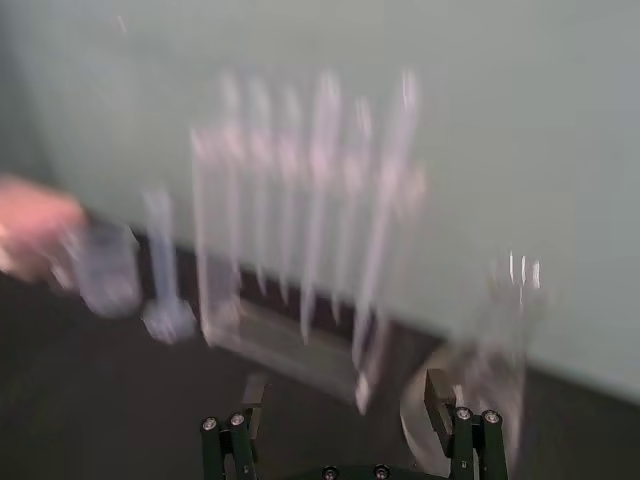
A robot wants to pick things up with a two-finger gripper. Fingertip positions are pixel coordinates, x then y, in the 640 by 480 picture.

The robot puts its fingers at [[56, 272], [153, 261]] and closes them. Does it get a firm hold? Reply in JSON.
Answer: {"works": true}

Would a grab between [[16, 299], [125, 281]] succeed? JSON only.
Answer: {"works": false, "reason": "finger_hits_object"}

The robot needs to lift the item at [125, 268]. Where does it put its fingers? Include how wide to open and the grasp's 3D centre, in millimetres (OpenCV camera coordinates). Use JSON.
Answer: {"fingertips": [[61, 276], [150, 258]], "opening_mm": 77, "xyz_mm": [-206, 20, 374]}

